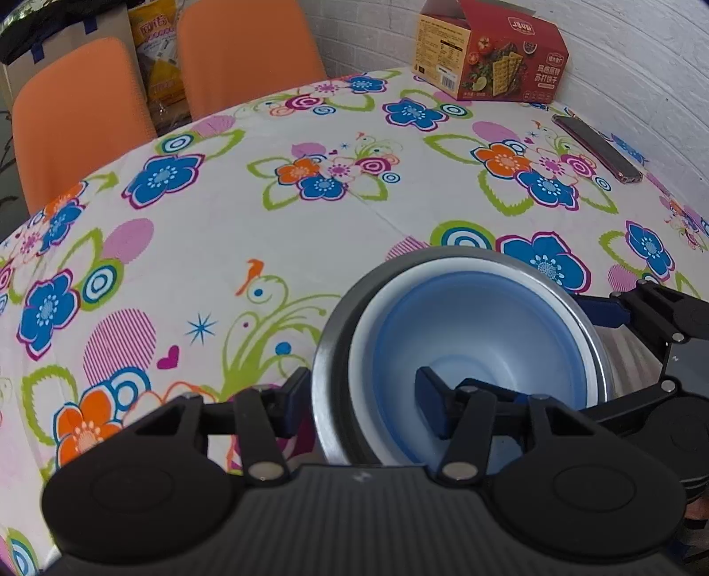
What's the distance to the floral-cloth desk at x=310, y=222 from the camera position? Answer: 234 mm
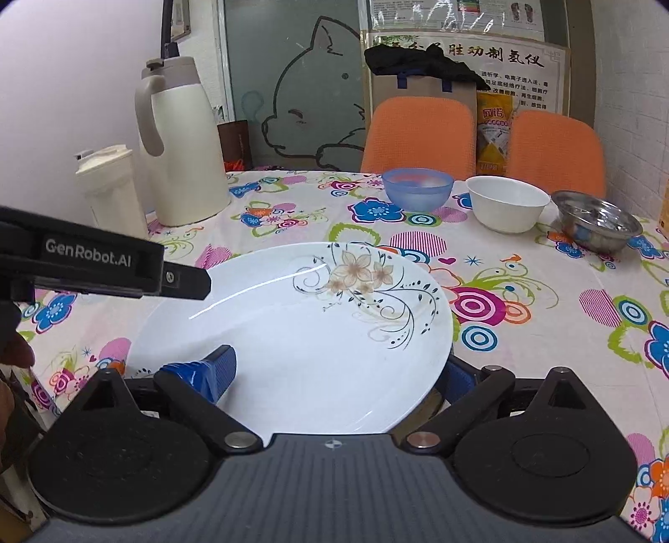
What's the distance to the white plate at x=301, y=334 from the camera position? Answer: 174 mm
